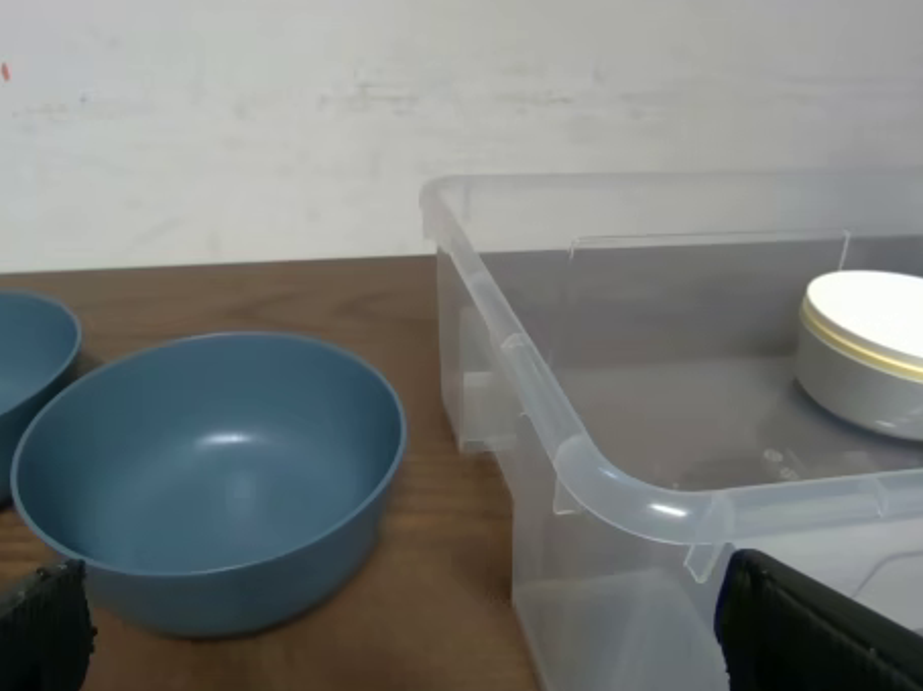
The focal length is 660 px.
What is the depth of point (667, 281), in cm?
42.5
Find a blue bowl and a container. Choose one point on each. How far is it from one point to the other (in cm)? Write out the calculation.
Blue bowl: at (208, 460), depth ≈ 36.5 cm
Container: at (623, 281), depth ≈ 42.0 cm
Gap in the image plane ≈ 27.0 cm
Depth gap = 42.0 − 36.5 = 5.5 cm
Straight-line distance = √(gap in the image plane² + depth gap²) = √(27.0² + 5.5²) = 27.6 cm
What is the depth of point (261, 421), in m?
0.38
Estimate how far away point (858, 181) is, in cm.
41.6
